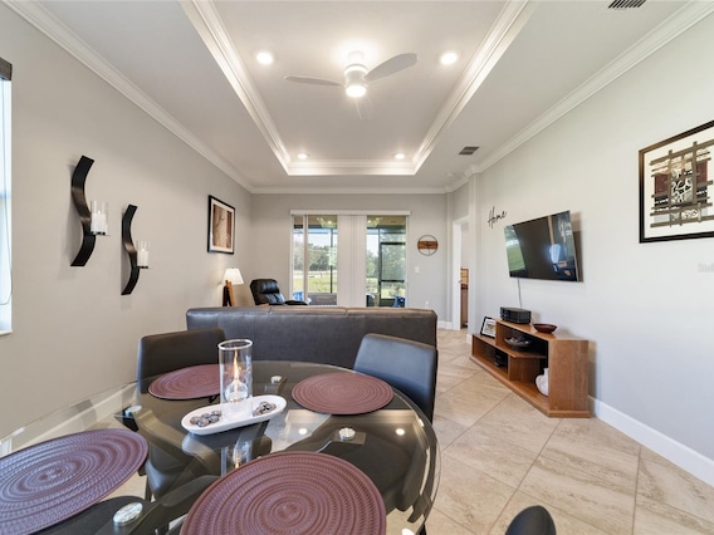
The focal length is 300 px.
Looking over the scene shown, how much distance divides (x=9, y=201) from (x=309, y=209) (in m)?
4.73

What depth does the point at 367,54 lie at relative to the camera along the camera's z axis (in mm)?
2554

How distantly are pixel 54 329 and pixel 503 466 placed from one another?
3.03 m

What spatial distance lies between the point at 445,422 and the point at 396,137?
137 inches

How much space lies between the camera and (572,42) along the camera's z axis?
2207 mm

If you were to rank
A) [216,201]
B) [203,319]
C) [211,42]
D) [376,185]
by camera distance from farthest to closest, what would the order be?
[376,185] → [216,201] → [203,319] → [211,42]

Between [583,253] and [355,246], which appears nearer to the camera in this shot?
[583,253]

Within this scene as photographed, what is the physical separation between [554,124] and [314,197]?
4179 mm

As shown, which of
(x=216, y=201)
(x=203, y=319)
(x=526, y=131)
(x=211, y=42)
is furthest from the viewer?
(x=216, y=201)

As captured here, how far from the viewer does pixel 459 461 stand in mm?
1945

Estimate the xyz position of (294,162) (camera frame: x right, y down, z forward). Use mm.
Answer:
(-1086, -1797, 5158)

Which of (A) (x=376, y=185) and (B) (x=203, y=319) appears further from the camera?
(A) (x=376, y=185)

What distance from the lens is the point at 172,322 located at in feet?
10.9

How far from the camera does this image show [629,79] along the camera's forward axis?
2.38m

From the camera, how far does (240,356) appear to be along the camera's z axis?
1.05 metres

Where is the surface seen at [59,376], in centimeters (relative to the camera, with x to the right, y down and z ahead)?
(-204, 74, 196)

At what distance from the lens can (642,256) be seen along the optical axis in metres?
2.28

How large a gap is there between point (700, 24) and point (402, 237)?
472 cm

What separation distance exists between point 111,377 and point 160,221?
1.56m

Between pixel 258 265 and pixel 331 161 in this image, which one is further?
pixel 258 265

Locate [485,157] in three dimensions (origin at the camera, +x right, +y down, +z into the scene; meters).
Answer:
(1.81, -1.56, 4.44)

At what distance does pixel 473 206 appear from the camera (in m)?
4.89

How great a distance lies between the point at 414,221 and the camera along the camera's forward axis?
20.3 ft
